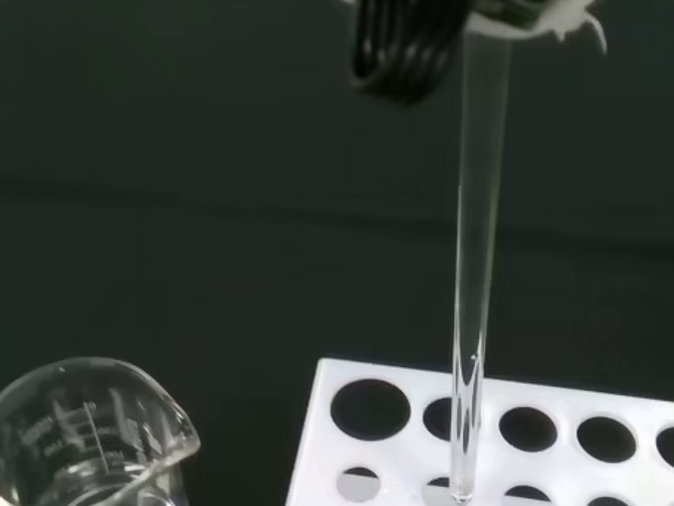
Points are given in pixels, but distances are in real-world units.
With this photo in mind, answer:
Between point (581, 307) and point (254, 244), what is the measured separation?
7.51 inches

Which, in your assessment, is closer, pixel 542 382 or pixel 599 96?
pixel 542 382

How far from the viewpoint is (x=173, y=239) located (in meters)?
0.533

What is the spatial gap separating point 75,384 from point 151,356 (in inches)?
4.76

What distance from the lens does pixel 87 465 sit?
37.8 centimetres

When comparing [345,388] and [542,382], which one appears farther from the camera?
[542,382]

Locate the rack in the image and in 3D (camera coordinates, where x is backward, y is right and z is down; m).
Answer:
(593, 494), at (-0.310, 0.089, 0.084)

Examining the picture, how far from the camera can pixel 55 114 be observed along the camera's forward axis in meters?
0.621

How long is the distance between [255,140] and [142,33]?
162mm

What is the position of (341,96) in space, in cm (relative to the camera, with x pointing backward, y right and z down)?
(-63.8, 0.3, -11.1)

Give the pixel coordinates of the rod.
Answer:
(478, 272)

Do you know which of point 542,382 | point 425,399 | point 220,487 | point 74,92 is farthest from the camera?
point 74,92

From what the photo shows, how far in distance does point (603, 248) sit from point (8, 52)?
44.7cm

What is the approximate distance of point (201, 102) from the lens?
2.073ft

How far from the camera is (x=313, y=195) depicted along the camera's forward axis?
1.842ft

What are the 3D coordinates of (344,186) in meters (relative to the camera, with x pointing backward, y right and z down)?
(-0.567, 0.005, -0.042)

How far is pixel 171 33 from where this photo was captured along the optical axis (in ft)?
2.285

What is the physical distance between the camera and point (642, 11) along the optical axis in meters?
0.726

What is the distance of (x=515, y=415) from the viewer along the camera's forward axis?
34.2cm
